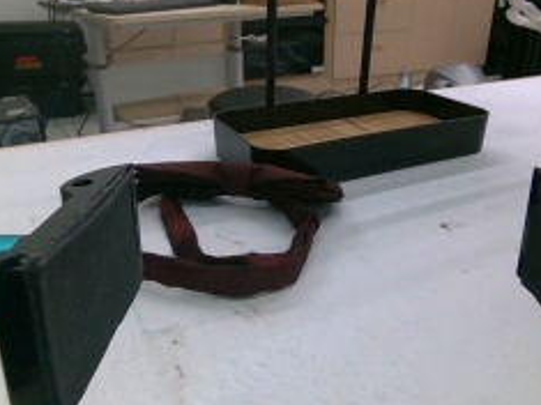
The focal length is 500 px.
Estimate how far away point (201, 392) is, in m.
0.171
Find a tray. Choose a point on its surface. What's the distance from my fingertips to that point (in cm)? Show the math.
Where the fingertips would meet: pixel (323, 203), depth ≈ 11.4 cm
Tray: pixel (424, 139), depth ≈ 35.5 cm
Ahead = object depth - fingertip depth = 35.5 - 11.4 = 24.1 cm
Right of the fingertips ≈ 9.2 cm
Down from the fingertips ≈ -3.0 cm
Total distance = √(ahead² + right² + down²) = √(24.1² + 9.2² + (-3.0)²) = 26.0 cm
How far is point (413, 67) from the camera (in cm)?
295.4
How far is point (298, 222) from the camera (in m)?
0.272
